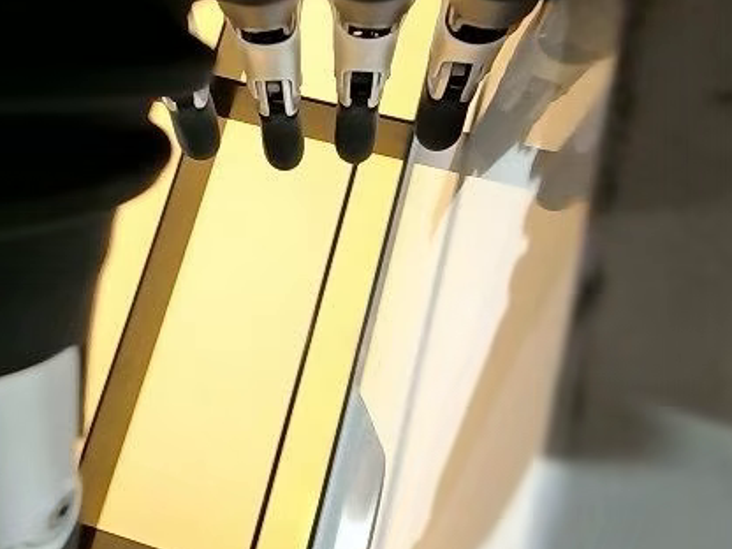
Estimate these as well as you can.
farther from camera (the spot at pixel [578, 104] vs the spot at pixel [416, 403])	spot at pixel [416, 403]
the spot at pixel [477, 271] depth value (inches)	4.6
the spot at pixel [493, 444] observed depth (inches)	3.4
